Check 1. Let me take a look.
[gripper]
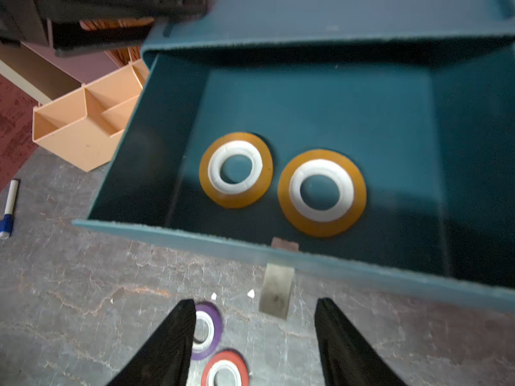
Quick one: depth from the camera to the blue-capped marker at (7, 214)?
14 in
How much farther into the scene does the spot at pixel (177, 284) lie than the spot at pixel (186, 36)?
7 in
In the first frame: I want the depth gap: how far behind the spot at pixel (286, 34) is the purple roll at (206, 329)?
6 in
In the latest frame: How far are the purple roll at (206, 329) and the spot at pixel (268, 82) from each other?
10 in
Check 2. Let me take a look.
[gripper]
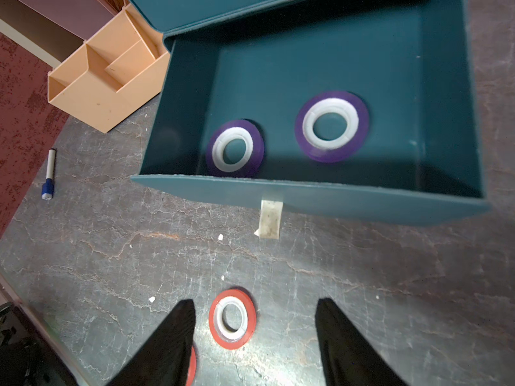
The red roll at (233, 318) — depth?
9 in
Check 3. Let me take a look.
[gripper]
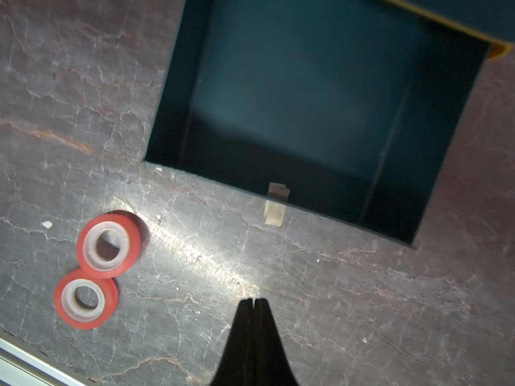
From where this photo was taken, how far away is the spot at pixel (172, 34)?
7 in
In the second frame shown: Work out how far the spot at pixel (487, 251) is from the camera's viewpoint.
7 in
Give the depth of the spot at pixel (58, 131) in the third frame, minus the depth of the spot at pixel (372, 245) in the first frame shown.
2 in
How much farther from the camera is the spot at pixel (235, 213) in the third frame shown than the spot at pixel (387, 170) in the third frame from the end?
2 in
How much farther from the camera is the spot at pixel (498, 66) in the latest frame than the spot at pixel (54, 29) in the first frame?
3 in
